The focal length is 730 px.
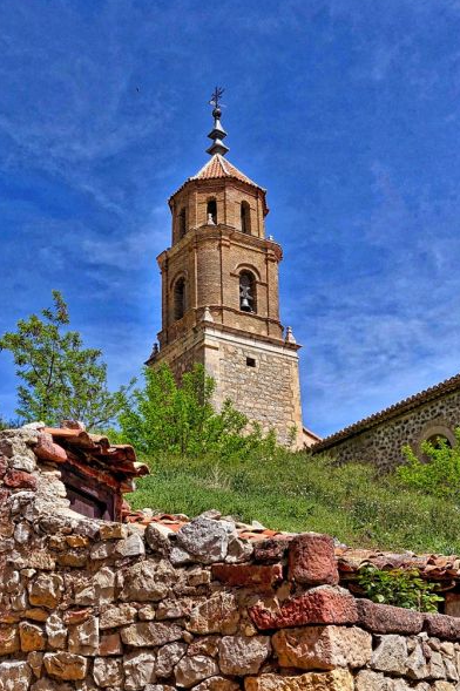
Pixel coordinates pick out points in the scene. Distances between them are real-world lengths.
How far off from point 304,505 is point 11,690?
9508 millimetres

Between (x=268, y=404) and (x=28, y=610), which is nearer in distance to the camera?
(x=28, y=610)

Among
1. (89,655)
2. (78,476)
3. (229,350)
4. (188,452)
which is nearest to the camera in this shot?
(89,655)

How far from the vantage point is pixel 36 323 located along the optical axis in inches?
1068

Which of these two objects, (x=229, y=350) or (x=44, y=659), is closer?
(x=44, y=659)

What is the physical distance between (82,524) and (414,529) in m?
9.40

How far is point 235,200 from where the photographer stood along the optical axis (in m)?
29.0

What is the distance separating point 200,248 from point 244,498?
1582 cm

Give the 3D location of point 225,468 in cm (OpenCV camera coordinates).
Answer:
(-9, 279, 1646)

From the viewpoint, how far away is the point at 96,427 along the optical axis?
1042 inches

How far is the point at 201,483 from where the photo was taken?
46.3 ft

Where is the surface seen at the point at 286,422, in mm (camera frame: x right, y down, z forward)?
(2089, 2846, 26736)

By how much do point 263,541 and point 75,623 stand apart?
1286 mm

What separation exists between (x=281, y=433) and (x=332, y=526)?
14.4 metres

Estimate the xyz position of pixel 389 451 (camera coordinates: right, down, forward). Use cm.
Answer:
(473, 314, 2163)

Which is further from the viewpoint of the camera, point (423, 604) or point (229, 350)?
point (229, 350)

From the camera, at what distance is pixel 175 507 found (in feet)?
36.6

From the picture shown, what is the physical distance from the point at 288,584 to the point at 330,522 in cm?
870

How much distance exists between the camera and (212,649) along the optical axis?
384 cm

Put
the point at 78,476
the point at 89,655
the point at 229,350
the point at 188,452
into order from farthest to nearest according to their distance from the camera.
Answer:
the point at 229,350 → the point at 188,452 → the point at 78,476 → the point at 89,655

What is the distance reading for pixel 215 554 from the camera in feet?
13.1

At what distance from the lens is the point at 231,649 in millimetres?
3790

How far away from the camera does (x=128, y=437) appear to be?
820 inches
